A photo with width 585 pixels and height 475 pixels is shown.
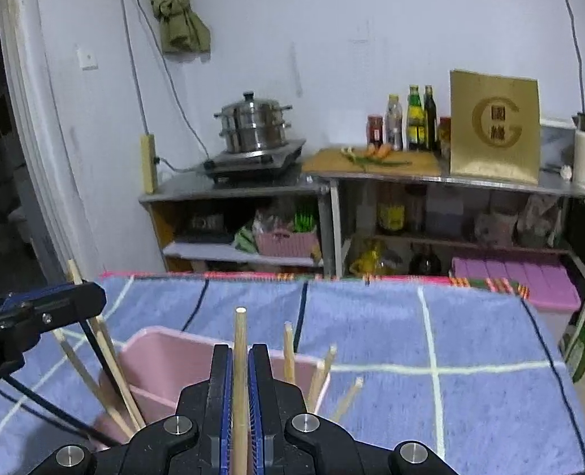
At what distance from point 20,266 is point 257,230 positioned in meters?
2.487

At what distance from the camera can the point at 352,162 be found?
1.105 metres

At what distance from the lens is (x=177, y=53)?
144.2 cm

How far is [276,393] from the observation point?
0.308 ft

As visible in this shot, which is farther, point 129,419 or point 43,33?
point 43,33

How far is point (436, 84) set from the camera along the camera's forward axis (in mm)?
1237

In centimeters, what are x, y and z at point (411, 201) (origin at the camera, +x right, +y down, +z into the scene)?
(48.1, -14.9, 133.8)

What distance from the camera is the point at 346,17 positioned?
4.032 feet

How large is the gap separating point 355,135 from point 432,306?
3.693ft

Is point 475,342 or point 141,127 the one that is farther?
point 141,127

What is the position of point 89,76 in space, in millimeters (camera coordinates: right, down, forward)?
(-687, -597, 988)

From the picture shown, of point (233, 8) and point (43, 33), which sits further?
point (233, 8)

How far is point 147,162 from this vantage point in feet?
4.096

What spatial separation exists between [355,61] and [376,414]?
136.0 cm

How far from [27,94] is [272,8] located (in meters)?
1.044

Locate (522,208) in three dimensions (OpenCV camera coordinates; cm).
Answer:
(94.3, -13.9, 118.7)

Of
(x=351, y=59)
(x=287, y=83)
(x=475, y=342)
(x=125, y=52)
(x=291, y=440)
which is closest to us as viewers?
(x=291, y=440)

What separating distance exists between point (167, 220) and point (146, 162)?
26.8cm

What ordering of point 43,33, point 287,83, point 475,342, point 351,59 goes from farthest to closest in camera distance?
1. point 287,83
2. point 351,59
3. point 43,33
4. point 475,342

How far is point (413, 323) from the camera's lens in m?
0.417

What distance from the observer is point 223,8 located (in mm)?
1331

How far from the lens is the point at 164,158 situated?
1386 millimetres

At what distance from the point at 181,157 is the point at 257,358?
152.5 cm
